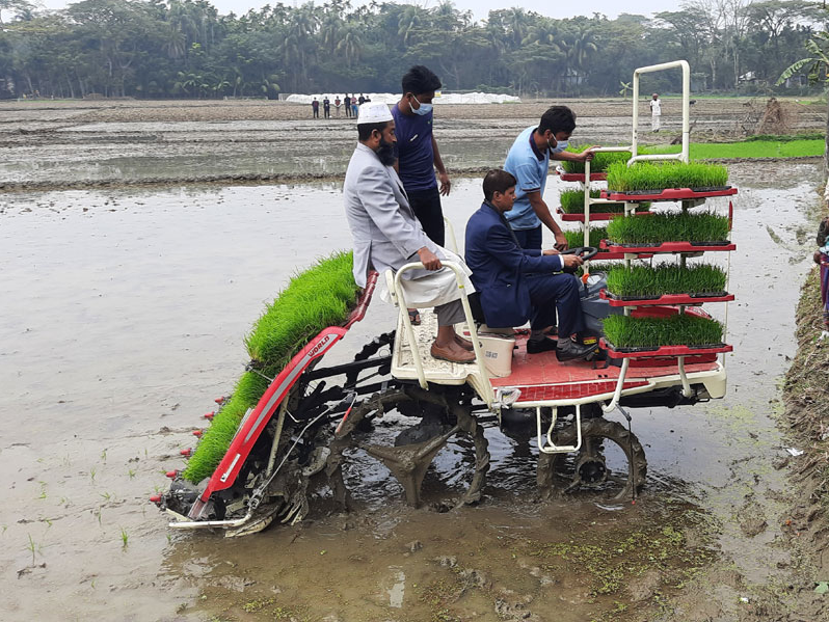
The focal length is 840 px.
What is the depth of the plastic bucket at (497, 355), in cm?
535.2
